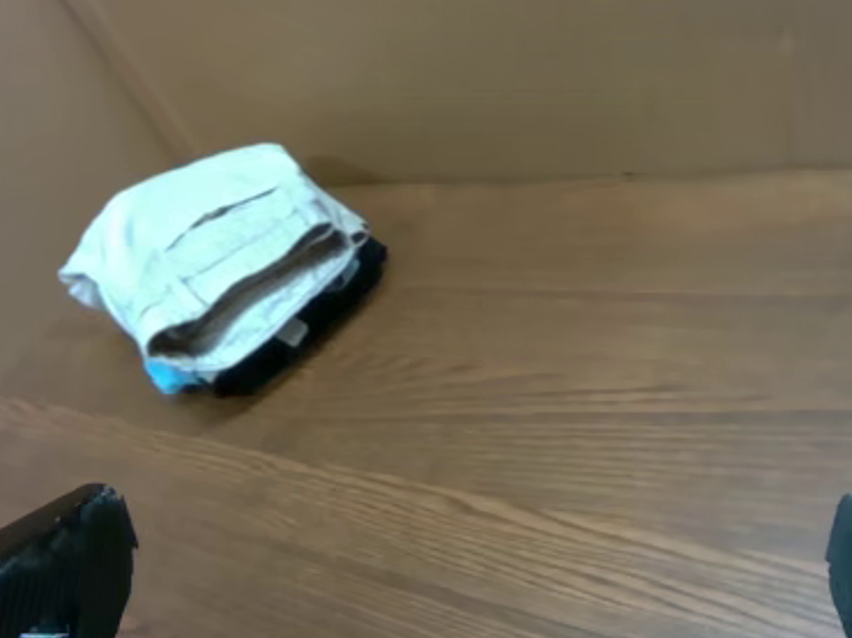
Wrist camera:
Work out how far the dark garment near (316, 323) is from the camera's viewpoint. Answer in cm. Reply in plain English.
The camera is separated from the dark garment near (316, 323) by 77.7 cm.
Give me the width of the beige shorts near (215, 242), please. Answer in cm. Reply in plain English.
The beige shorts near (215, 242) is approximately 24.6 cm in width.
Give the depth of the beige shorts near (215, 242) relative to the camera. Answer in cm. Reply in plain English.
Measured from the camera, the beige shorts near (215, 242) is 73.3 cm away.
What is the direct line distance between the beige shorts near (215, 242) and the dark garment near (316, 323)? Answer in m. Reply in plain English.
From the beige shorts near (215, 242) to the dark garment near (316, 323) it is 0.130 m.
